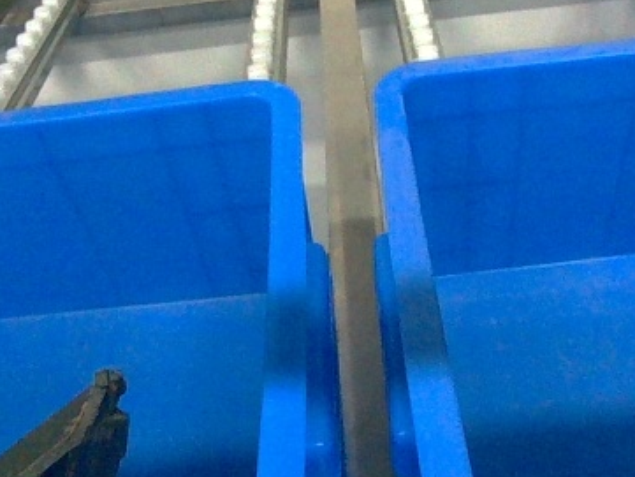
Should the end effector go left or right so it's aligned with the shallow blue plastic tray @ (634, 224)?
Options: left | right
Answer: right
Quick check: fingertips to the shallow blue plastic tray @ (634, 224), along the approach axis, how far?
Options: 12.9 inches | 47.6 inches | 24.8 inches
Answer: 12.9 inches
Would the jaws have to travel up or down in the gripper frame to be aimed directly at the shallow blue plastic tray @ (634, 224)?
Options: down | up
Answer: down
